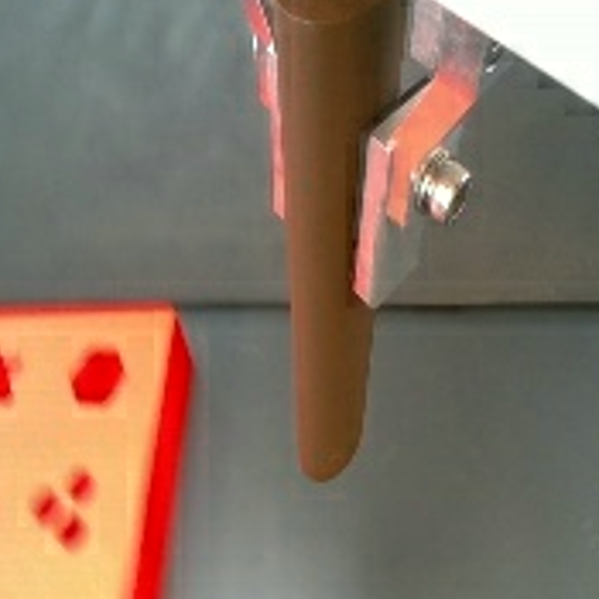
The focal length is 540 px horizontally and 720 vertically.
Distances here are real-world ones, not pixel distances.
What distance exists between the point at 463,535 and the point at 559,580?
0.183 ft

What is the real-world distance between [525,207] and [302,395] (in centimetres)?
25.1

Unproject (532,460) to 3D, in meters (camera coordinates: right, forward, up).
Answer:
(0.150, 0.338, -0.078)

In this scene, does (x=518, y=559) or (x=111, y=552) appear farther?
(x=518, y=559)

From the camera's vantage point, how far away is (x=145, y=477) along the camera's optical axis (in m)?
0.302

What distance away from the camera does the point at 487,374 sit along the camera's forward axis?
0.371 metres

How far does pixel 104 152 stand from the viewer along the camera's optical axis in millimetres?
411

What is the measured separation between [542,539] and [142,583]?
9.20 inches

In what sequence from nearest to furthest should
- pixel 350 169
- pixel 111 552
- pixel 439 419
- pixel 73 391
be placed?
pixel 350 169 < pixel 111 552 < pixel 73 391 < pixel 439 419

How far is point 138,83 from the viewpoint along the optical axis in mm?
402

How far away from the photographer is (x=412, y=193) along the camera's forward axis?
0.370 feet

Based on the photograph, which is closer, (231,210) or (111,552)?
(111,552)

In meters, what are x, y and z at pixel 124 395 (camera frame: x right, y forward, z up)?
(-0.108, 0.330, -0.045)

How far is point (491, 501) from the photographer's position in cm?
32.7

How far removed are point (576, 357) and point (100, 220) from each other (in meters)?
0.360

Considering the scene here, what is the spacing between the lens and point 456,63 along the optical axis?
0.332ft

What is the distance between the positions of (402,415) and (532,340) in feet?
0.349

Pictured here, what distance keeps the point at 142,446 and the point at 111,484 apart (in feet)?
0.075

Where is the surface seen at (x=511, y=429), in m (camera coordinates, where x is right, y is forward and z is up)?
(0.141, 0.349, -0.065)

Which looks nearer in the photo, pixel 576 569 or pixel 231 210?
pixel 576 569

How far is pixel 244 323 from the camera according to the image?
41.3cm

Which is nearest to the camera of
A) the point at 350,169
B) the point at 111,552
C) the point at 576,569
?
the point at 350,169

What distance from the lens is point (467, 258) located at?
1.277 feet
